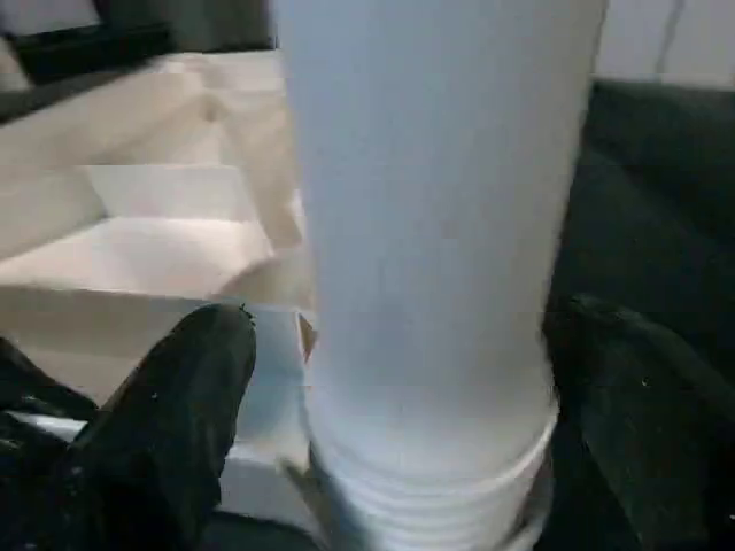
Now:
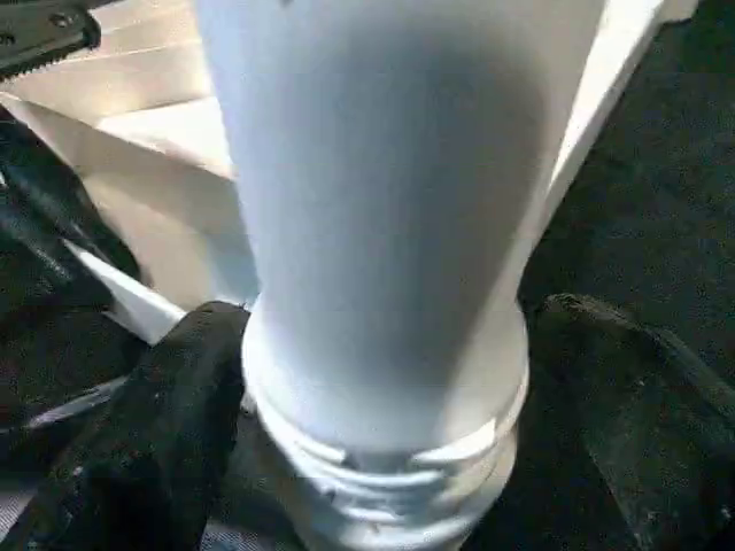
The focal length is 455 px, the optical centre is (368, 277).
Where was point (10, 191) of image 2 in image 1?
out of view
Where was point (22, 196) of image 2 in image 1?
out of view
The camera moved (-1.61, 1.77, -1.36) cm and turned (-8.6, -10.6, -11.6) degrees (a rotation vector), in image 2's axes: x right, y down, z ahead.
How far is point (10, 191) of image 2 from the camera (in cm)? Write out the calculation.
Same point in image 1: out of view, so can't triangulate
Estimated depth ≈ 13.8 cm
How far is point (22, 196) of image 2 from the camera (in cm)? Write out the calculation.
Same point in image 1: out of view, so can't triangulate
Estimated depth ≈ 13.8 cm
